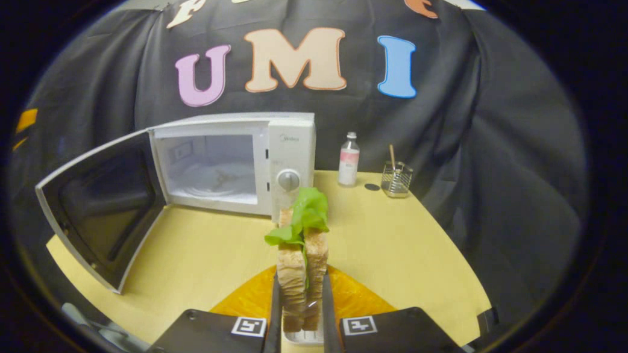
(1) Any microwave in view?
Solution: Yes.
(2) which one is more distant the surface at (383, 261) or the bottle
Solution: The bottle.
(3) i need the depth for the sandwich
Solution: 4.1 inches.
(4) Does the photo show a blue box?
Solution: No.
